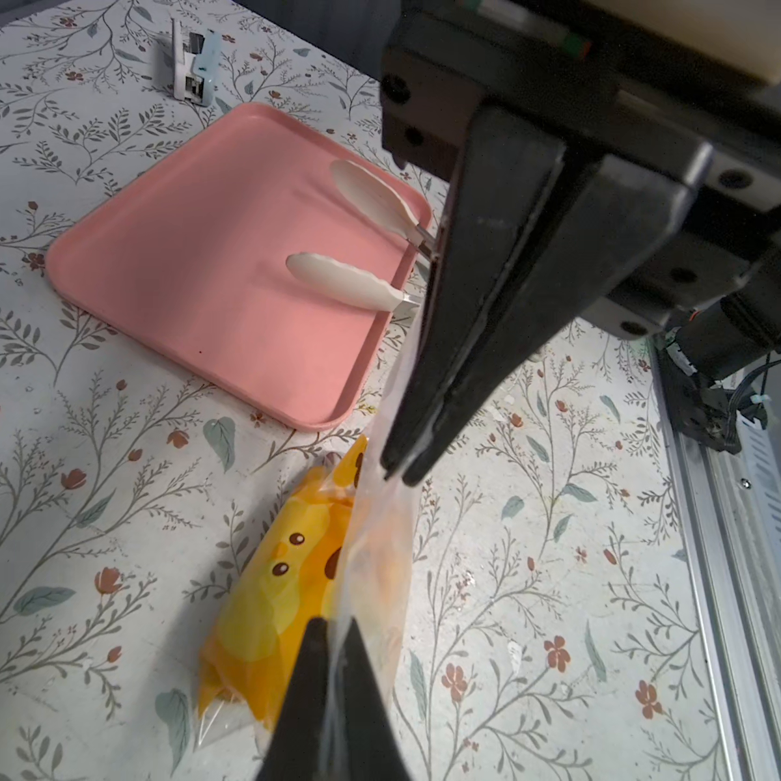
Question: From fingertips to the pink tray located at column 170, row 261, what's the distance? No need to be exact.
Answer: Something like 11 in.

